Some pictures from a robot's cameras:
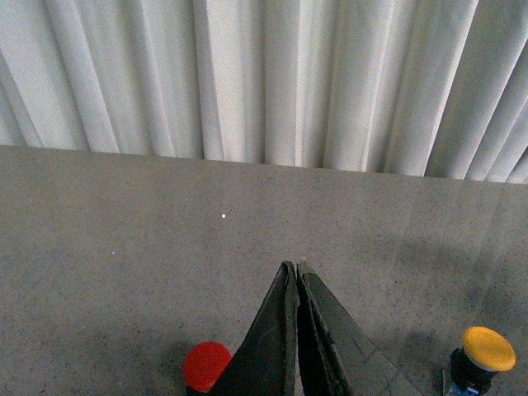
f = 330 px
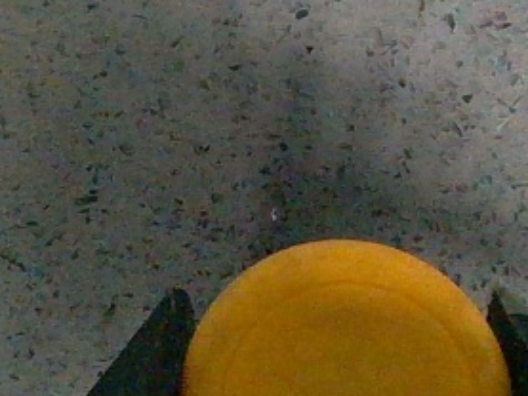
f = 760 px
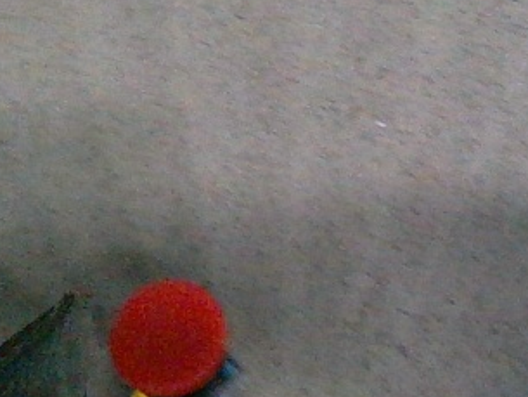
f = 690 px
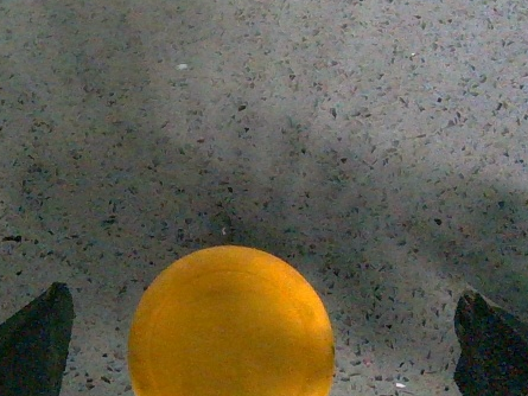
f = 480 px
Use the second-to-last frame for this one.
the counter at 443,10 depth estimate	37.3 centimeters
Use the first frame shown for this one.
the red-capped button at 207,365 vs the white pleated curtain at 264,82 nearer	the red-capped button
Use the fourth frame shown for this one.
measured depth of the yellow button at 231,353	8.4 centimeters
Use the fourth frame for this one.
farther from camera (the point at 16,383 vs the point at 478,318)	the point at 478,318
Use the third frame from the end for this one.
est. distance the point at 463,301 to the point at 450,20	10.2 centimeters
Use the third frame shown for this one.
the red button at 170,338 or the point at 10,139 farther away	the point at 10,139
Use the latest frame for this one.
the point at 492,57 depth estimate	18.8 centimeters
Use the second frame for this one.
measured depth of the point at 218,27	17.3 centimeters
